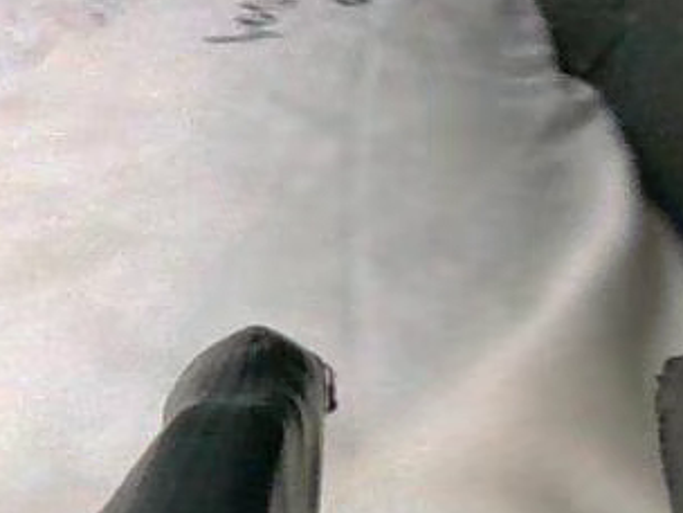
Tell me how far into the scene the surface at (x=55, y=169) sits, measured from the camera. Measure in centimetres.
around 30.8 cm
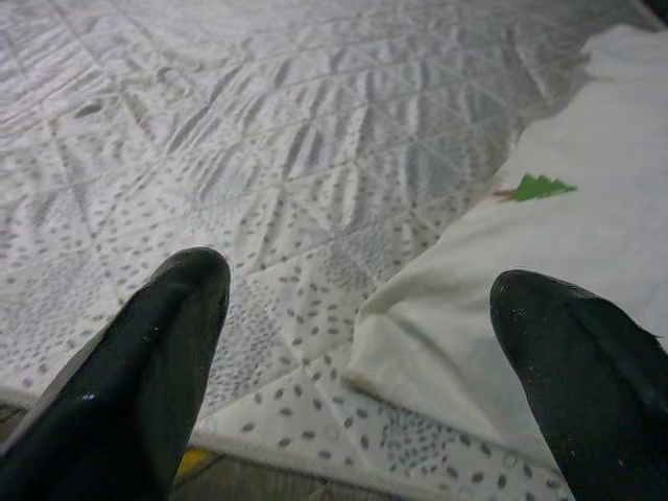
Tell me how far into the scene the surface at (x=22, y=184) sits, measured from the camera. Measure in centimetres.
around 43.4 cm
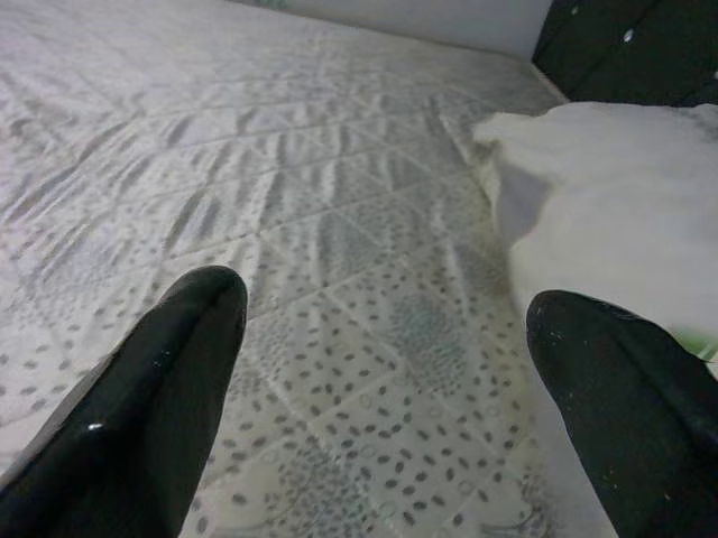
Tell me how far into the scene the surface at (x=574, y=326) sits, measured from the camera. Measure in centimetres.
around 8.5 cm
